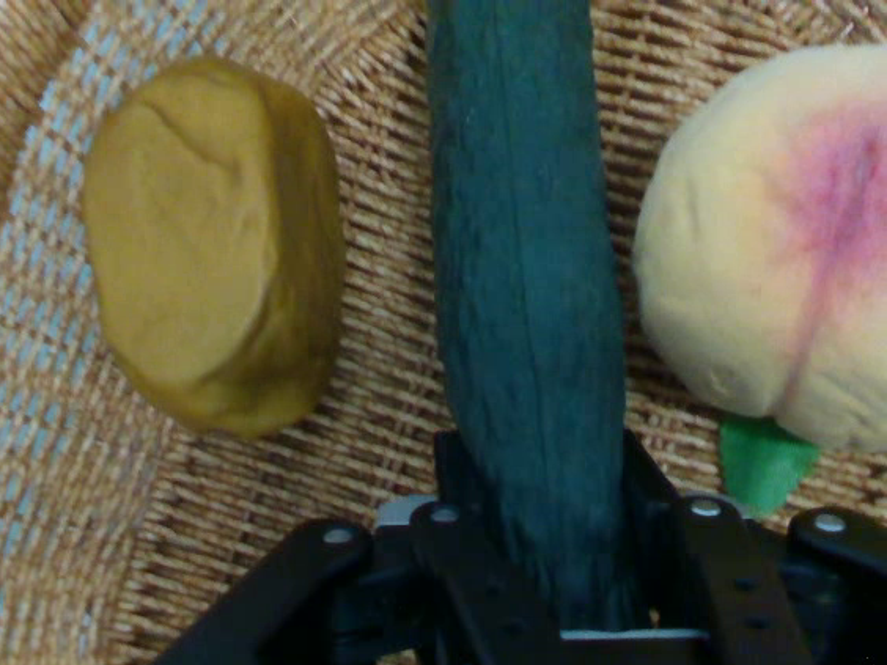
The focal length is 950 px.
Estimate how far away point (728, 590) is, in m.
0.12
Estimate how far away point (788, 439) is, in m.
0.21
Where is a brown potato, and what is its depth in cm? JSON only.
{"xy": [220, 242], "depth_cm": 20.3}
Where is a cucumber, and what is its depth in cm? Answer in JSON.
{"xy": [518, 236], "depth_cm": 17.5}
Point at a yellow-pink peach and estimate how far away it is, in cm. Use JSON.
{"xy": [779, 269], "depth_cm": 16.4}
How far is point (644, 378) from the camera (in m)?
0.23
